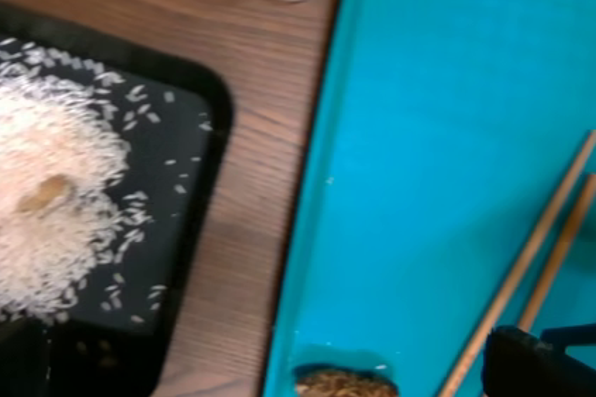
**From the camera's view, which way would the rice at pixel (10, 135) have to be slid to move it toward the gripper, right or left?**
right

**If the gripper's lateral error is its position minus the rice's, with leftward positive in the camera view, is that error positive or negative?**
negative

